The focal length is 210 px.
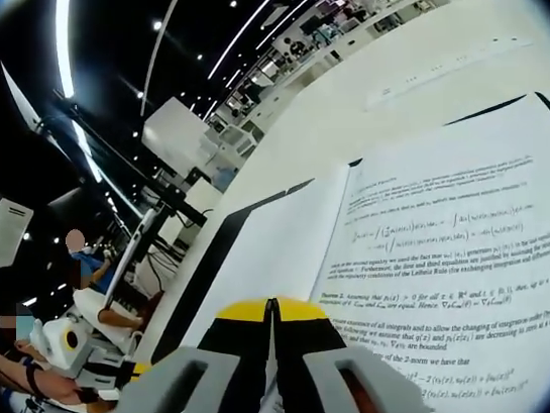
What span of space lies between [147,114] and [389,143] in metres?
5.049

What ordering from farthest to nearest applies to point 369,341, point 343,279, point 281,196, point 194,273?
point 194,273, point 281,196, point 343,279, point 369,341

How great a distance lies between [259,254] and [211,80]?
229.64 inches

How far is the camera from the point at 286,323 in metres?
0.081

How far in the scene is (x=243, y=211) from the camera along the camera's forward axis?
357 mm

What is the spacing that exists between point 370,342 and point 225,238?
29.3 cm

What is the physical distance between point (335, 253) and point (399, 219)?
0.046 metres

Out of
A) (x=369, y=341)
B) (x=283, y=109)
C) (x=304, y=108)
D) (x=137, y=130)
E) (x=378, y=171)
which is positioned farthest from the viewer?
(x=137, y=130)

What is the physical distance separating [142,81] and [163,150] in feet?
5.332

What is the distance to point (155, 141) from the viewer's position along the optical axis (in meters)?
3.902

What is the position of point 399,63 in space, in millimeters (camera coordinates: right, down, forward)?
(220, -251, 264)

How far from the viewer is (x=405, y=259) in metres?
0.090

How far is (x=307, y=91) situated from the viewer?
0.751 m

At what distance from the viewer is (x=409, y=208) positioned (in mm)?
106

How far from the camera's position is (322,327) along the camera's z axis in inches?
3.10

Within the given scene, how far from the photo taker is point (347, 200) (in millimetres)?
156

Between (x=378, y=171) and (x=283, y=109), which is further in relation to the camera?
(x=283, y=109)

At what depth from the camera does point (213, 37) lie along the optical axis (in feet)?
11.171

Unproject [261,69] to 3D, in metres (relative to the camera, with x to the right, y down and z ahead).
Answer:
(-0.318, -3.585, 4.744)

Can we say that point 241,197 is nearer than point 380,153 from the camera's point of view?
No

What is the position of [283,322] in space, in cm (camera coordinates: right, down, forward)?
(0.4, 4.9, 8.2)

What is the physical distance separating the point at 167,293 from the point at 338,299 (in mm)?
453

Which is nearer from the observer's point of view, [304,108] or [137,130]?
[304,108]
